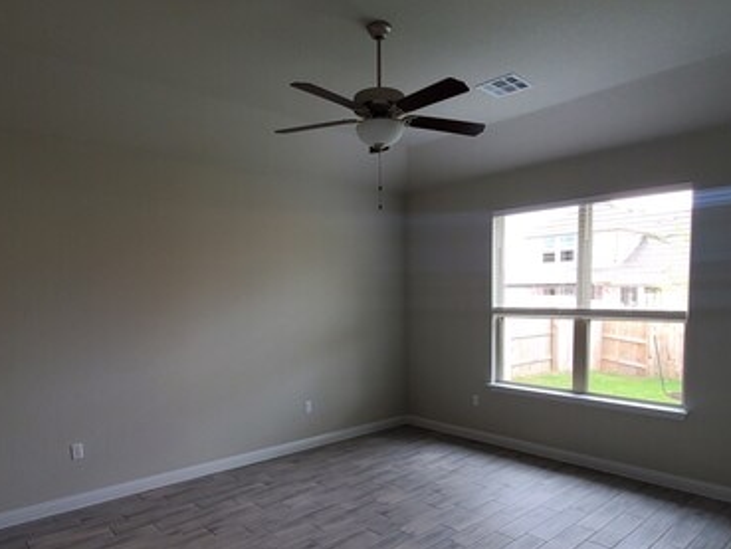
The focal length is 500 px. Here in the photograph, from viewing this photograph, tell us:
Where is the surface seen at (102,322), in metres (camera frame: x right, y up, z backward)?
(-2.05, -0.41, -3.87)

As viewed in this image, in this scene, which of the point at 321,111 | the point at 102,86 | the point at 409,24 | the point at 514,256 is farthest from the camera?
the point at 514,256

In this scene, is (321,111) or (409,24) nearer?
(409,24)

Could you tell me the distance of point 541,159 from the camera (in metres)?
4.78

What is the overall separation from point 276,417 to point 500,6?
3.77m

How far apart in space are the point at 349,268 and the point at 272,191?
3.87 ft

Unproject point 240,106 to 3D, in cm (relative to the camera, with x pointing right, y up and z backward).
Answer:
(-93, 120, -397)

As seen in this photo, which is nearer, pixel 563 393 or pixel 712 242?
pixel 712 242

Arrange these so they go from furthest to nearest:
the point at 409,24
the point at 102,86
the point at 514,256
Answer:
the point at 514,256 → the point at 102,86 → the point at 409,24

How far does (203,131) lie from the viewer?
4139 millimetres

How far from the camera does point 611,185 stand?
4.34 metres

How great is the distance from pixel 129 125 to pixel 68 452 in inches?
97.4

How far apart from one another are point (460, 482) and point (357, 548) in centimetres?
136

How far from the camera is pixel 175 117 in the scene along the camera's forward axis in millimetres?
3916

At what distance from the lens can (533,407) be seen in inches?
187

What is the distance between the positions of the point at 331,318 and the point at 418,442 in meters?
1.64

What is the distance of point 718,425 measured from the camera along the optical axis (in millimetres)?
3634

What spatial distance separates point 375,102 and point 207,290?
8.04 ft

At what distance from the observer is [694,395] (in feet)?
12.4

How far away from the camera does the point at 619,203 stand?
440 centimetres

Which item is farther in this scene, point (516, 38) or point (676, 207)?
point (676, 207)

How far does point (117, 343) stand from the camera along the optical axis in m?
3.93

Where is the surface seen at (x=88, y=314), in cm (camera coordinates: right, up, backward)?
(-212, -34, -382)
